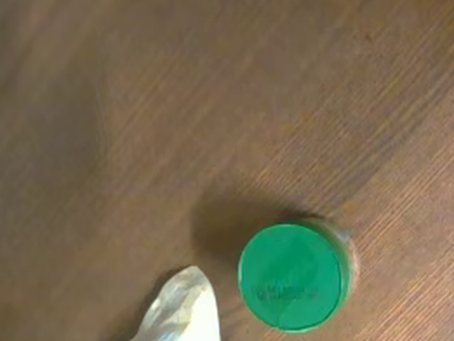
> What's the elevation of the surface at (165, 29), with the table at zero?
0.0 cm.
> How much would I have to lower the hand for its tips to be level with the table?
34.1 cm.
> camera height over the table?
43.3 cm.
